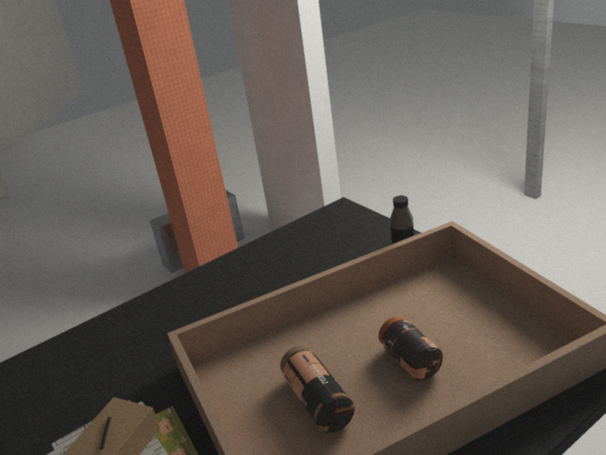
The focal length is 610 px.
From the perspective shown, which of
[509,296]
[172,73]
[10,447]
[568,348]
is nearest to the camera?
[568,348]

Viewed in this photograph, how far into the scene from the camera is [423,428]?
79.8 centimetres

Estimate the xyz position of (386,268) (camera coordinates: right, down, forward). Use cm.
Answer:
(16.3, 7.9, 119.0)

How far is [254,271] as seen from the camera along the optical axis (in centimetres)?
131.1

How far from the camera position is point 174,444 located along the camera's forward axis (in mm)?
872

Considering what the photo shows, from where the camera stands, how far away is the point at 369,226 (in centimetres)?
140.9

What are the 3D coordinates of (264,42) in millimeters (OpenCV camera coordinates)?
(-149, -717, 2374)

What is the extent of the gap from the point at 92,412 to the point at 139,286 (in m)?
1.697

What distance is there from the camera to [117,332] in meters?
1.187

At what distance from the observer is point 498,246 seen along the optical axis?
8.388ft

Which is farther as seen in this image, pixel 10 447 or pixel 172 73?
pixel 172 73

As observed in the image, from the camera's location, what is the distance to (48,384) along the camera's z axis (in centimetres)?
108.2

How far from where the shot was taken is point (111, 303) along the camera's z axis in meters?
2.576

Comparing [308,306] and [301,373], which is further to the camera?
[308,306]

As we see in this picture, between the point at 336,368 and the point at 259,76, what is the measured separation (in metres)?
1.734

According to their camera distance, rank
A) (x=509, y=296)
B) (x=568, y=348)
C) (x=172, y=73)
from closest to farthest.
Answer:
(x=568, y=348) < (x=509, y=296) < (x=172, y=73)

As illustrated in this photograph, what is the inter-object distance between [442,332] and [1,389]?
0.786m

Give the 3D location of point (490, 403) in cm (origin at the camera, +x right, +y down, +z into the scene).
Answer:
(25.8, 24.2, 84.2)

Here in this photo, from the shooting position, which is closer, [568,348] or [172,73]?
[568,348]

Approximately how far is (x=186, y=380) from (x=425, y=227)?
6.362 ft

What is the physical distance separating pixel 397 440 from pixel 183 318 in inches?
21.74

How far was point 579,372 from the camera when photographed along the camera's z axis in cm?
91.4

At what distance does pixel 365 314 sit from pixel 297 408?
248mm
